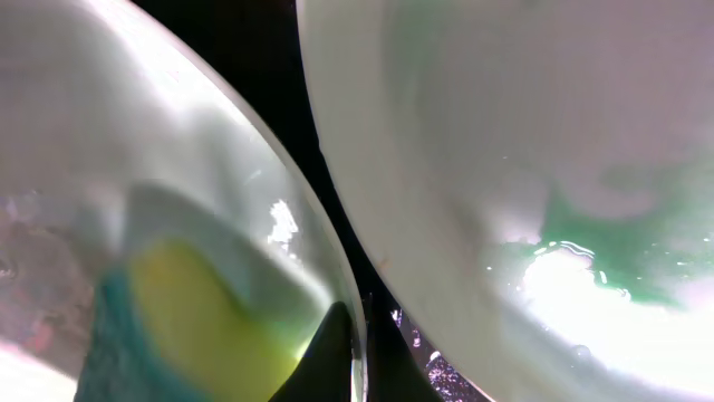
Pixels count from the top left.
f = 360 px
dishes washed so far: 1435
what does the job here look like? probably washing dishes
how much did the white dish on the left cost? i can't tell its price from a photo.
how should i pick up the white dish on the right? grip it firmly by the rim, since its surface looks wet and could be slippery.
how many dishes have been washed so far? 1435 dishes
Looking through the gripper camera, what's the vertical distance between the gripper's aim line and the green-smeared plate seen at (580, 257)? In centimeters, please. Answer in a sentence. Viewed through the wrist-mounted camera, the green-smeared plate seen at (580, 257) is displaced vertically from the gripper's boresight by 2.3 cm up.
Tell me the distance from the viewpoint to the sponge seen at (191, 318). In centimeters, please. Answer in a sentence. The estimated depth of the sponge seen at (191, 318) from the camera is 10.8 cm.
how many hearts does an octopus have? three
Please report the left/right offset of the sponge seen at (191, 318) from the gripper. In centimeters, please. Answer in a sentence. The side offset from the fingertips to the sponge seen at (191, 318) works out to 4.9 cm left.
